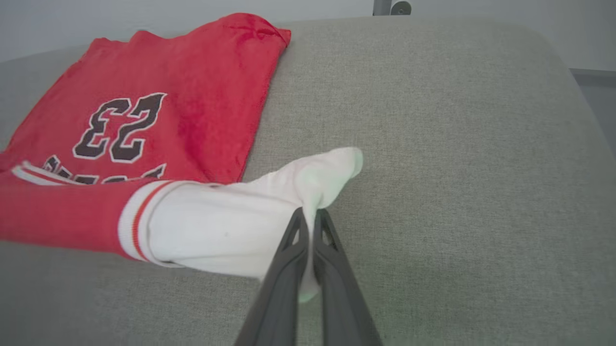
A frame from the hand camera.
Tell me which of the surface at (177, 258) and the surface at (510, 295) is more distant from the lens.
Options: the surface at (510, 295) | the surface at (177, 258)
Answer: the surface at (510, 295)
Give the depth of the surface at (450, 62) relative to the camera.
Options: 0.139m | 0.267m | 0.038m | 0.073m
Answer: 0.267m
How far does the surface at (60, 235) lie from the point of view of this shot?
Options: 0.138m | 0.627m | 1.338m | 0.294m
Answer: 0.138m
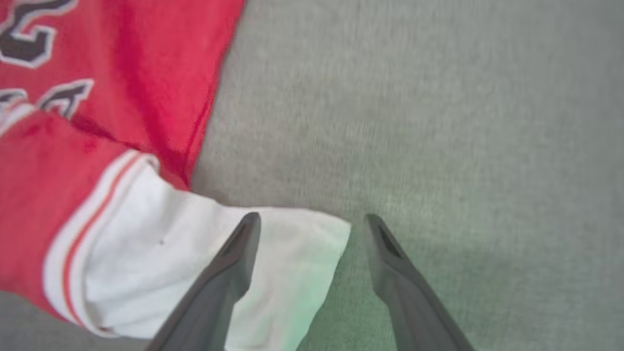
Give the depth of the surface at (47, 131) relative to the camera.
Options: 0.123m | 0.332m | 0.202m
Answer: 0.123m
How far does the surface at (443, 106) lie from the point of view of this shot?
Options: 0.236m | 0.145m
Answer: 0.145m
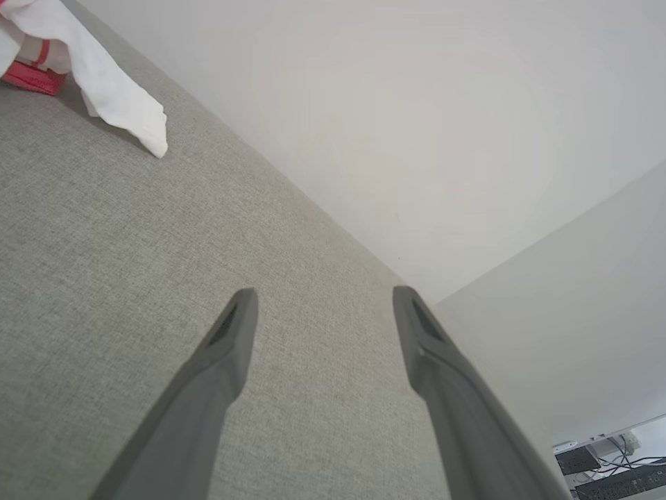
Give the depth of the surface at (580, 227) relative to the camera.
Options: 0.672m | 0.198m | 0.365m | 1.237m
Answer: 0.672m
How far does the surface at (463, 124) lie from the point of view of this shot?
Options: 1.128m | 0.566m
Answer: 0.566m
